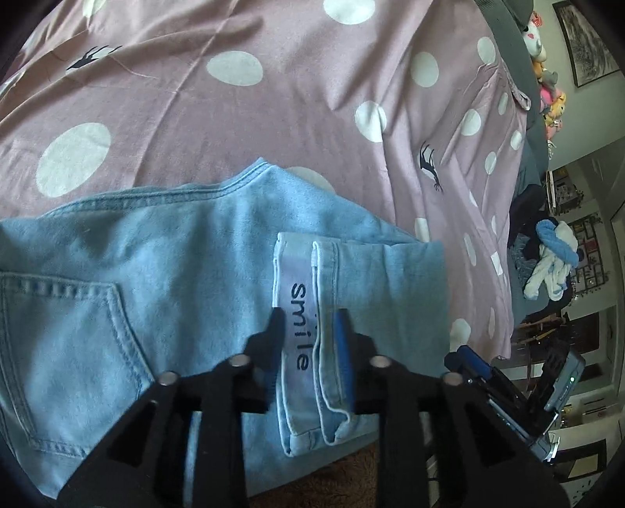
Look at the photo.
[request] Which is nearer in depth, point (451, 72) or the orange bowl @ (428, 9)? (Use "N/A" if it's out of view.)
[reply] N/A
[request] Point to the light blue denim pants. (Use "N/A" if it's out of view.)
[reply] (164, 266)
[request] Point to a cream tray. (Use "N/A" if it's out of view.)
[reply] N/A
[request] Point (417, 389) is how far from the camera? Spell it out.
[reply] Sixty-five millimetres.
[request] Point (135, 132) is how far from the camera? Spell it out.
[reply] One hundred twenty-eight millimetres.
